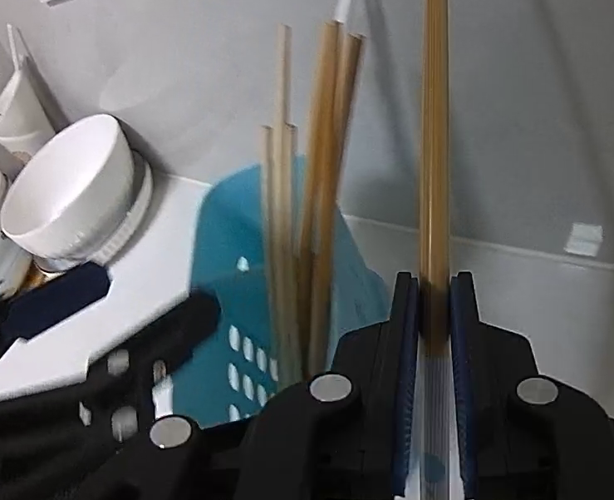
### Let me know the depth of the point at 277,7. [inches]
10.8

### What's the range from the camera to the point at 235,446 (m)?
0.082

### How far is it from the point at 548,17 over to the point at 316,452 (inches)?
8.0

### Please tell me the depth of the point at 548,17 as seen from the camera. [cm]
18.8

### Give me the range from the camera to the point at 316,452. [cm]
7.2

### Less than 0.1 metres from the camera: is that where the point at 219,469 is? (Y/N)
Y

